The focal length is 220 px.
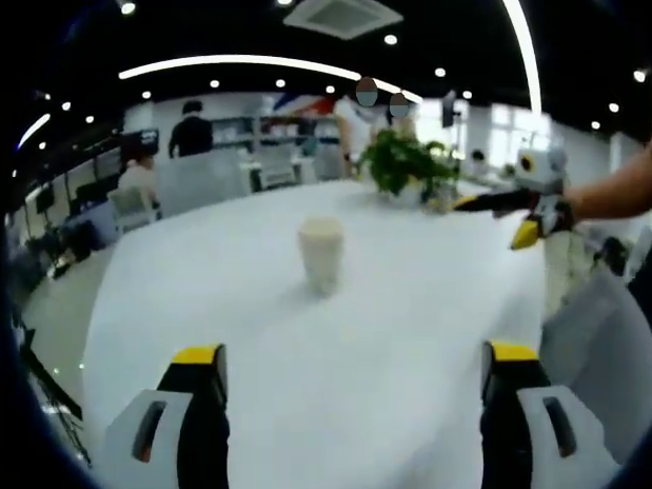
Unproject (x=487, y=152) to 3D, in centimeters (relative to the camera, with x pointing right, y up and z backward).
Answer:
(384.2, 230.0, -407.5)

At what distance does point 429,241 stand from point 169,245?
757mm

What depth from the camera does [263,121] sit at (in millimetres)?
4647

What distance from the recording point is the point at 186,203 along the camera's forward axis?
903 mm

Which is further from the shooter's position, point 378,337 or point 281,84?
point 281,84

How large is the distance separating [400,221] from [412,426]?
1.983 feet

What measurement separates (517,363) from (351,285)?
33.3 centimetres

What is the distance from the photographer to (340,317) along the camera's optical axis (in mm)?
315

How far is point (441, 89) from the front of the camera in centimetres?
422.1

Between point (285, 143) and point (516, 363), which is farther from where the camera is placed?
point (285, 143)

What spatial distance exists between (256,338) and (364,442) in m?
0.192

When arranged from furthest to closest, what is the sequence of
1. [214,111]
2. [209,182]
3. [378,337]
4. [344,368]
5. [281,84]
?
1. [281,84]
2. [214,111]
3. [209,182]
4. [378,337]
5. [344,368]

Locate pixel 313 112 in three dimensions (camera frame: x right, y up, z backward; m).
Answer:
(-0.408, 3.554, -5.301)

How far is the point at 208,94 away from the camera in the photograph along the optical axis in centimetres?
367.3

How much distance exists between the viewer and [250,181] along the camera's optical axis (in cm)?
273.2

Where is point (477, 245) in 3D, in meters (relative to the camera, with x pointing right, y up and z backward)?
(0.421, 0.001, -0.524)

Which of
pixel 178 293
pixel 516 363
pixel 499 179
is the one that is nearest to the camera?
pixel 516 363

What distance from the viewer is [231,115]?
419.1cm

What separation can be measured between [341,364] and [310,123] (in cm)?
469.6

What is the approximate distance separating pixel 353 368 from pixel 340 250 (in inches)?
6.88

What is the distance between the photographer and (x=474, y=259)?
1.486 feet

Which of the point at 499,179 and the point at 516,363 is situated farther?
the point at 499,179

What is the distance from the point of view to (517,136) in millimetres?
3302
